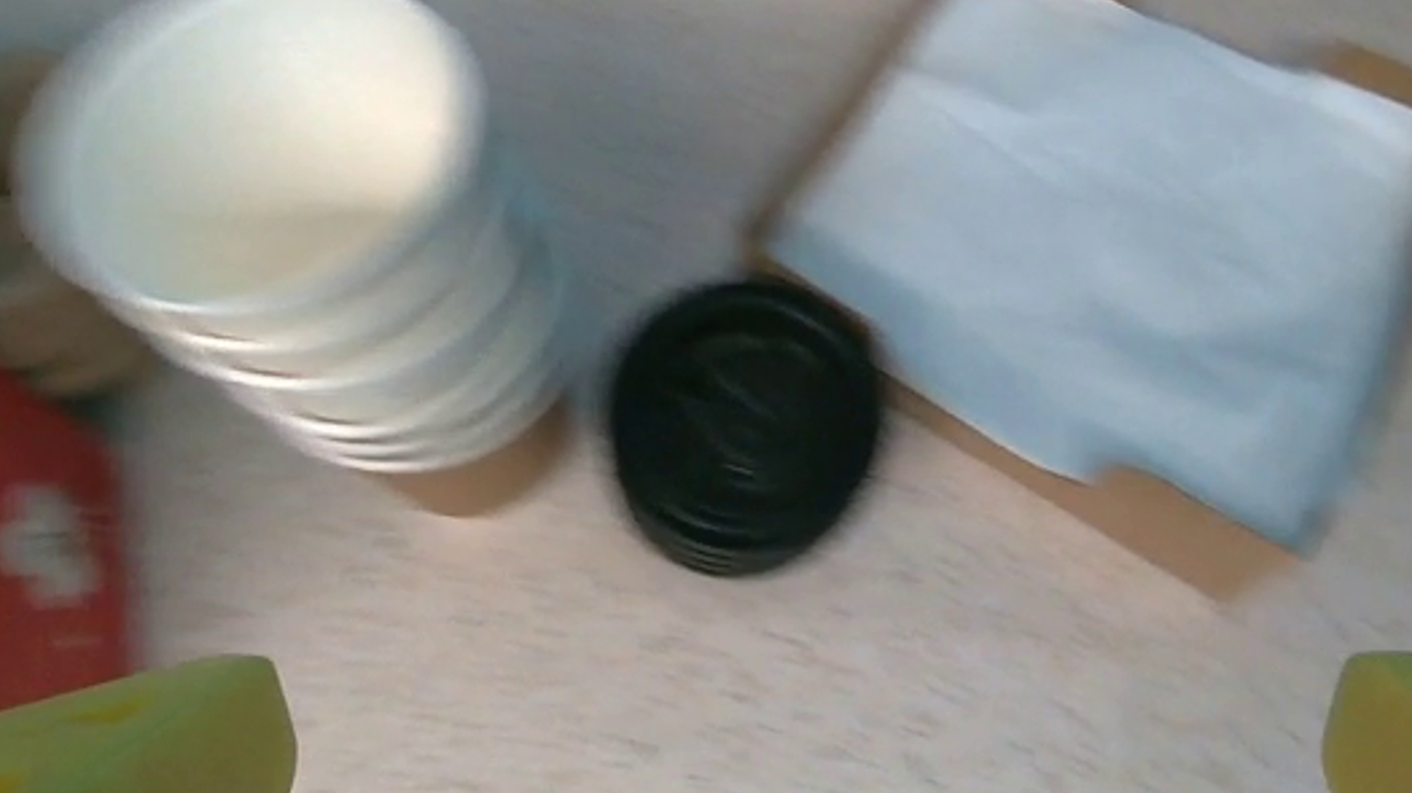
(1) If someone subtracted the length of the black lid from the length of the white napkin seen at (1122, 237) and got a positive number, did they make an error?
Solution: no
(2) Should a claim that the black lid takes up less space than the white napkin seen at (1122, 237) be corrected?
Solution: no
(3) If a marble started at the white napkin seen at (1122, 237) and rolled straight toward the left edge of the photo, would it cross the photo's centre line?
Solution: yes
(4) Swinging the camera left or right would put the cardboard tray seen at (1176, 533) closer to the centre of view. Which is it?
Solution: right
